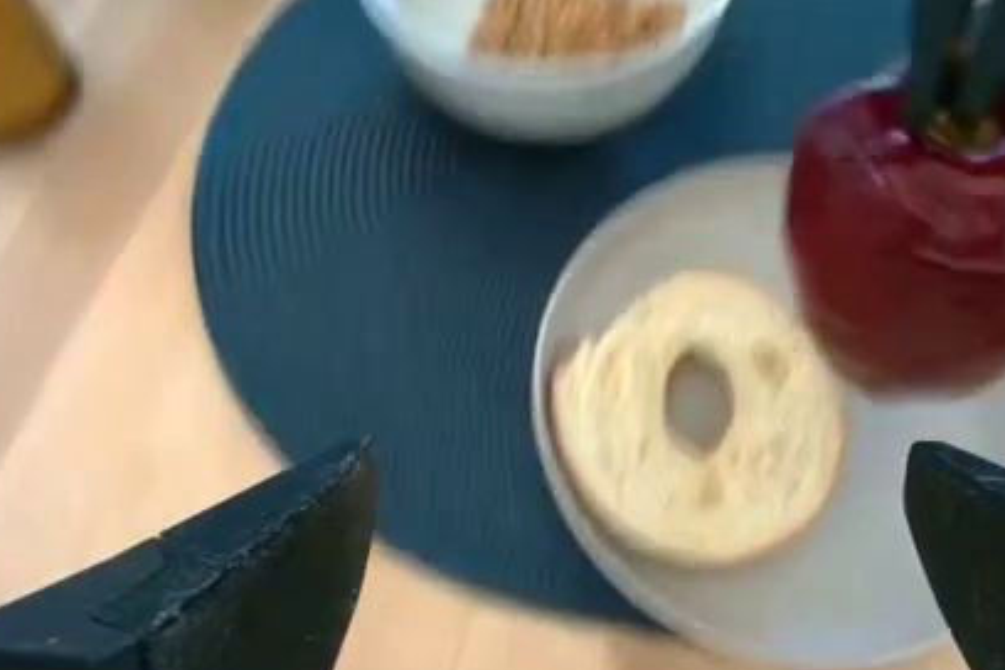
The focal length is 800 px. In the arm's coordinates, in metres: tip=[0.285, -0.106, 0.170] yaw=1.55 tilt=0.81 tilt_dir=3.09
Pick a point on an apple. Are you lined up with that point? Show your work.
Apple: at (959, 222)
Going straight down, the gripper lands at: (578, 623)
Error right in the image ≈ 0.071 m
Error up in the image ≈ 0.060 m
Image right, in the arm's axes = (cos(yaw), sin(yaw)) = (cos(1.55), sin(1.55)) = (0.021, 1.000)
Image up, in the arm's axes = (-sin(yaw), cos(yaw)) = (-1.000, 0.021)
Move = error right × image right + error up × image up = 0.071 × (0.021, 1.000) + 0.060 × (-1.000, 0.021) = (-0.059, 0.072) m
Goal = tip + move = (0.285, -0.106) + (-0.059, 0.072) = (0.226, -0.034) m
Distance to move = √((-0.059)² + 0.072²) = 0.093 m
Lined up (within 0.02 m)? 0.093 ≥ 0.02, so no
